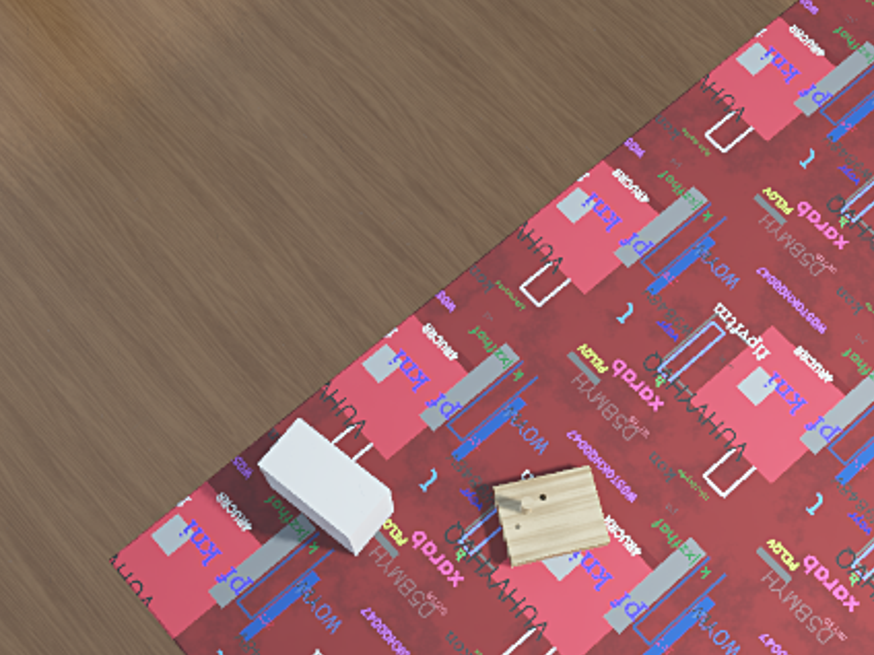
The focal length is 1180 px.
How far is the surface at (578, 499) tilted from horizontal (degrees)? 0
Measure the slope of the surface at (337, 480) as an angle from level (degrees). 0
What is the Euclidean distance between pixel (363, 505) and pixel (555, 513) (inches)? 6.1
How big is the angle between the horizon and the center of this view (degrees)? 68
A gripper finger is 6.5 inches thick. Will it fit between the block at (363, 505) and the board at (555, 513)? No
